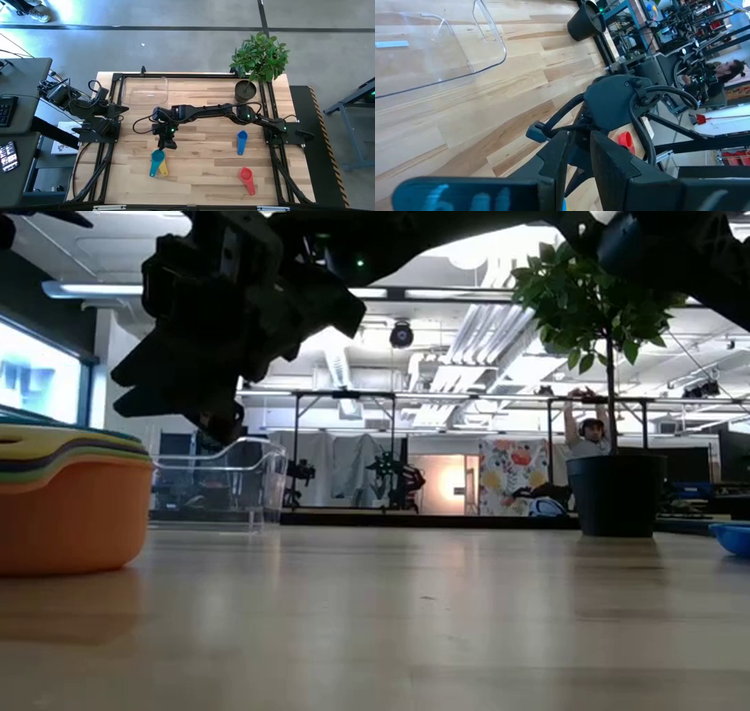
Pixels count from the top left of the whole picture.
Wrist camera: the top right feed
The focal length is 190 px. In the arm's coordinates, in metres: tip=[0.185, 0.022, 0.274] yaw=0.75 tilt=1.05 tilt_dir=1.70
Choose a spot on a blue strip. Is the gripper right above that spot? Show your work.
Blue strip: at (391, 44)
Spot straight below the gripper: (440, 175)
Gap right in the image ≈ -0.117 m
Gap up in the image ≈ 0.190 m
Image right, in the arm's axes = (cos(yaw), sin(yaw)) = (cos(0.75), sin(0.75)) = (0.732, 0.682)
Image up, in the arm's axes = (-sin(yaw), cos(yaw)) = (-0.682, 0.732)
Move = gap right × image right + gap up × image up = -0.117 × (0.732, 0.682) + 0.190 × (-0.682, 0.732) = (-0.215, 0.059) m
New position = tip + move = (0.185, 0.022) + (-0.215, 0.059) = (-0.030, 0.081) m
Distance to move = √((-0.215)² + 0.059²) = 0.223 m
Lined up (within 0.02 m)? 0.223 ≥ 0.02, so no
